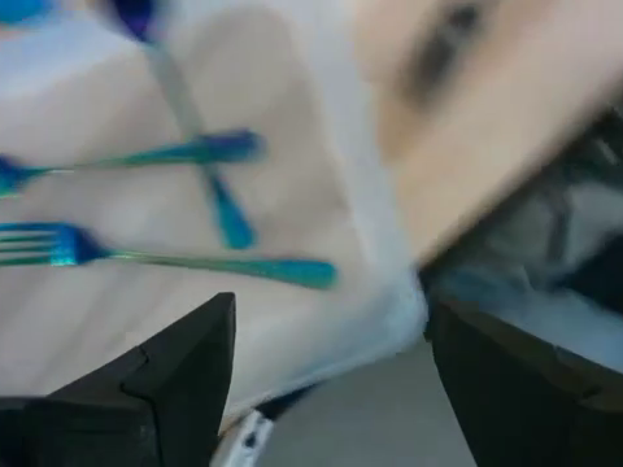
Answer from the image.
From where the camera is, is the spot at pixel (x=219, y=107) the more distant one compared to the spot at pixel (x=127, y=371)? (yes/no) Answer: yes
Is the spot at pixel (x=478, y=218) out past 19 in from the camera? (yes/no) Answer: no
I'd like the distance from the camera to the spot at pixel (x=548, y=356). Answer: 2.9 in
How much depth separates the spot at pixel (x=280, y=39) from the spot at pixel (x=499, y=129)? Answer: 1.4 in
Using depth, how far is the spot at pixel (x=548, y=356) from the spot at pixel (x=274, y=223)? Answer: 7.6 in
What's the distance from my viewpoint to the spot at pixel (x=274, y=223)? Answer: 10.0 in
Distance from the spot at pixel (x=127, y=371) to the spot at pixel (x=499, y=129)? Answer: 10.1 in
